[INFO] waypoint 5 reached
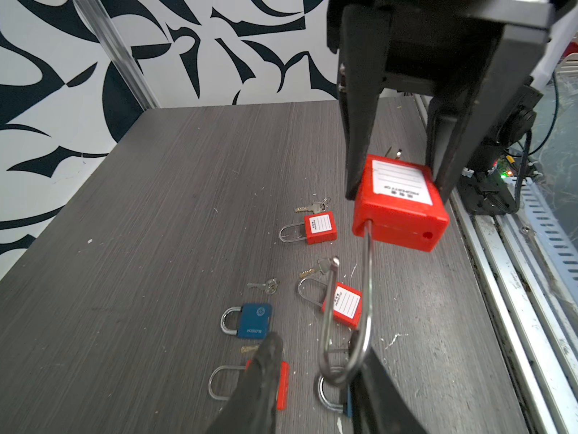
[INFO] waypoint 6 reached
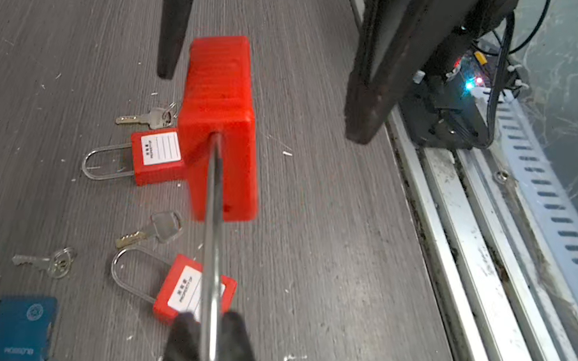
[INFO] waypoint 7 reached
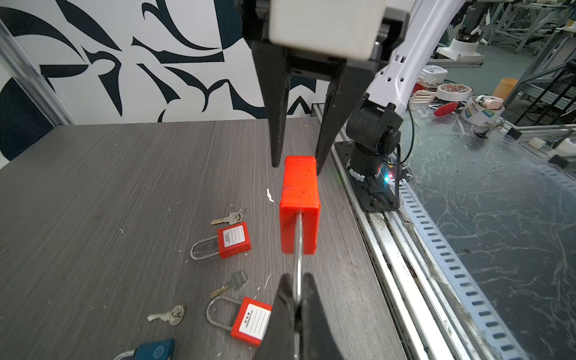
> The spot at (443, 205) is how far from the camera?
38.7 cm
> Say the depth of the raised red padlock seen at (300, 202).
9.9 cm
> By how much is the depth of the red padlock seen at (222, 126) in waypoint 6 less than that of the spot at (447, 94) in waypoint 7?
53.6 cm
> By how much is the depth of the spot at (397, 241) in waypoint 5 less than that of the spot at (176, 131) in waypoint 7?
42.9 cm
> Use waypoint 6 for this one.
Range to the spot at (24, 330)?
26.3 cm
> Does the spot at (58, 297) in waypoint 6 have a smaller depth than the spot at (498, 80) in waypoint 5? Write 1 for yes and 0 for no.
0
